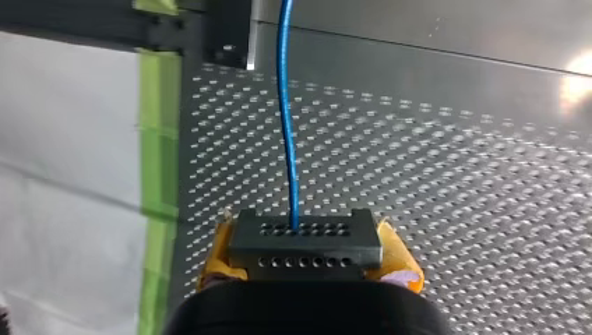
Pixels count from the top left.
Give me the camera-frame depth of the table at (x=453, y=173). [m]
0.445 m.

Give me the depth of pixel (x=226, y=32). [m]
0.450 m.

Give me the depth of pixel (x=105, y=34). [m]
0.491 m.

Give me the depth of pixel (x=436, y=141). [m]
0.438 m.

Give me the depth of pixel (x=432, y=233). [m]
0.472 m.

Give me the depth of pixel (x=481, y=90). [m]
0.412 m.

